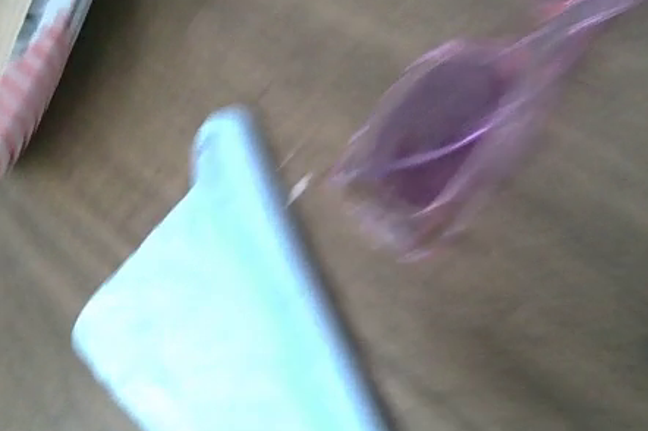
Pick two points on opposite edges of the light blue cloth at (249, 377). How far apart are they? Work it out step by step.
Physical span ≈ 8.1 cm
Edge pixels: (140, 425), (343, 337)
Span in pixels = √((343 − 140)² + (425 − 337)²) = 221 px
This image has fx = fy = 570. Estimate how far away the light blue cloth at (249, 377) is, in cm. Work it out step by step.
Depth = focal length × physical span / span in pixels = 570 × 8.1 / 221 = 20.9 cm
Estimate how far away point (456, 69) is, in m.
0.174
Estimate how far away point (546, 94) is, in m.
0.184
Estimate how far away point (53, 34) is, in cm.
19.4
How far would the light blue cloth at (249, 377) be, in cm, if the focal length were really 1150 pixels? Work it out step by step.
Depth = focal length × physical span / span in pixels = 1150 × 8.1 / 221 = 42.1 cm
